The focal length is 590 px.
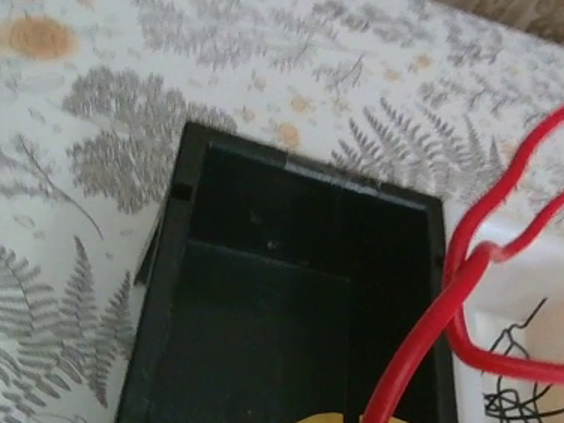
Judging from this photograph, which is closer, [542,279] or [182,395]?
[182,395]

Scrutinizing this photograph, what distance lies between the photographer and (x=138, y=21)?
35.7 centimetres

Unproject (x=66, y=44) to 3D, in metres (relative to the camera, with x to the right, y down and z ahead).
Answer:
(-0.115, -0.090, 0.330)

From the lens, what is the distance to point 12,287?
25.7cm

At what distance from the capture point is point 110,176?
29.9 centimetres

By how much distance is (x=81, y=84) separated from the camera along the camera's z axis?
1.050 feet

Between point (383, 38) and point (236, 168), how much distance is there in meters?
0.24

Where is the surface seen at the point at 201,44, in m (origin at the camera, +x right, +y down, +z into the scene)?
(-0.048, -0.102, 0.366)

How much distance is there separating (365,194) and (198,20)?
18.9 cm

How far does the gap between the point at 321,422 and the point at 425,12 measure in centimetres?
45.2

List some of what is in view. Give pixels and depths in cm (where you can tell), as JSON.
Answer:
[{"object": "thin bright red wire", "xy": [417, 336]}, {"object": "open rectangular black plastic bin", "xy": [290, 306], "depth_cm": 29.5}]

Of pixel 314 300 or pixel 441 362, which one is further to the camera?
pixel 314 300

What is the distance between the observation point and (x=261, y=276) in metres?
0.30

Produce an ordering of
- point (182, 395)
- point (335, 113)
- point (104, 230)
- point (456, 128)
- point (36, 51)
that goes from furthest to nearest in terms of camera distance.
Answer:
point (456, 128) → point (335, 113) → point (36, 51) → point (104, 230) → point (182, 395)

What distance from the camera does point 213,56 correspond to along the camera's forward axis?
1.198 ft

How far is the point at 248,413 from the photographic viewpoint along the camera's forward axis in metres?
0.26

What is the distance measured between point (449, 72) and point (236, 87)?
0.18 meters

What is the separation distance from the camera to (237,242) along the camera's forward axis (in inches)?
11.48
